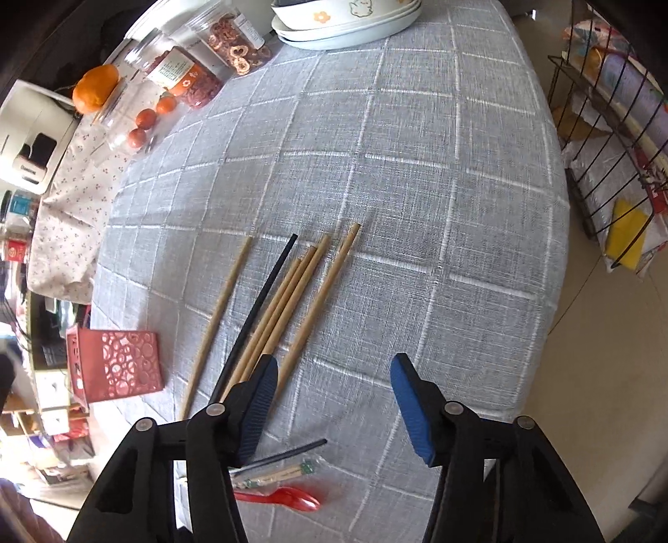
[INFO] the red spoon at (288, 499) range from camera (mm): 158
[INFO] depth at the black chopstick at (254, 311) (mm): 177
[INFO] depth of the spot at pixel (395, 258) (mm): 151
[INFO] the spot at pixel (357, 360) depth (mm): 154
